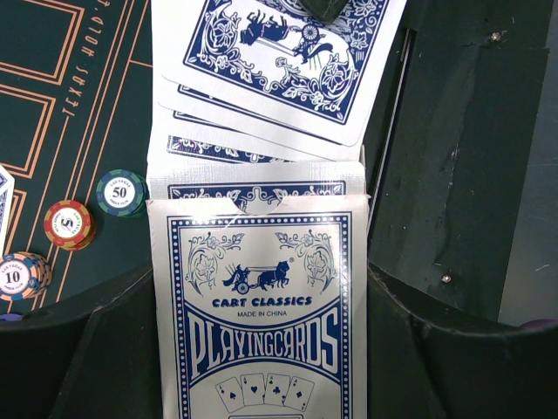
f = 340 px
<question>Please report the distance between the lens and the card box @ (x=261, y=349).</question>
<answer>about 4.0 inches</answer>
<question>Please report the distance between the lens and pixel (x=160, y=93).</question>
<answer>about 4.0 inches</answer>
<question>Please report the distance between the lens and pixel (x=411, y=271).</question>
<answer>about 12.6 inches</answer>
